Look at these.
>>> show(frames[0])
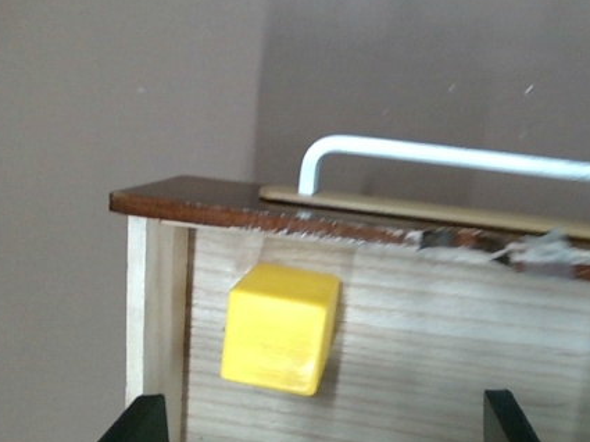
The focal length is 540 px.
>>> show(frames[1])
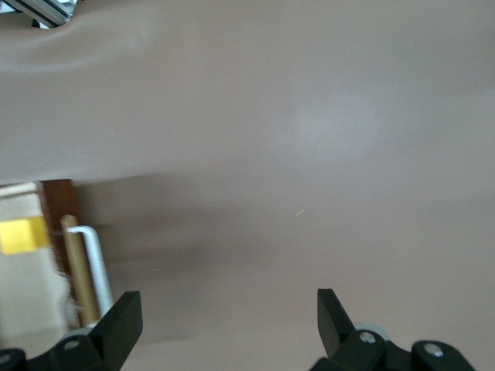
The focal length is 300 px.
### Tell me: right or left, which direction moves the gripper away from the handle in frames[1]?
right

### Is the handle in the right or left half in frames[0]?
right

